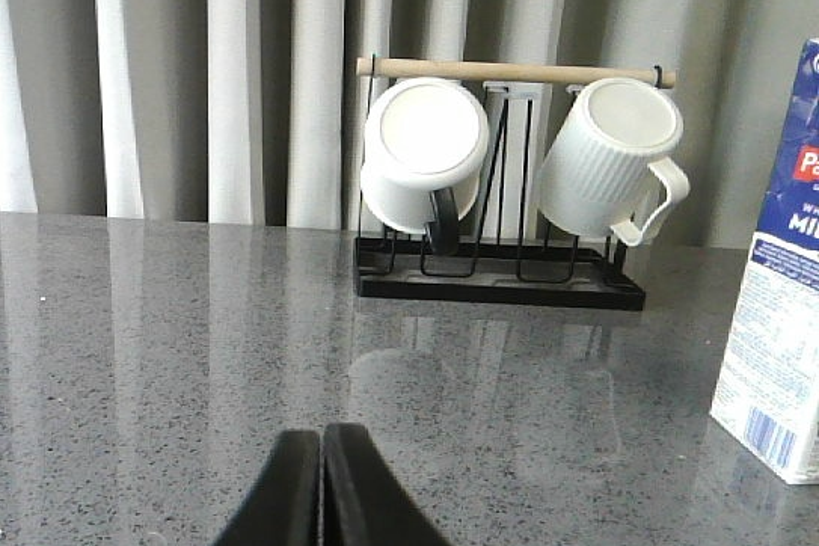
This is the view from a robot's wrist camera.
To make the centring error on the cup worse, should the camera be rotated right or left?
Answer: Left
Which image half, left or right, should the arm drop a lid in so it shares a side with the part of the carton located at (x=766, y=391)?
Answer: Right
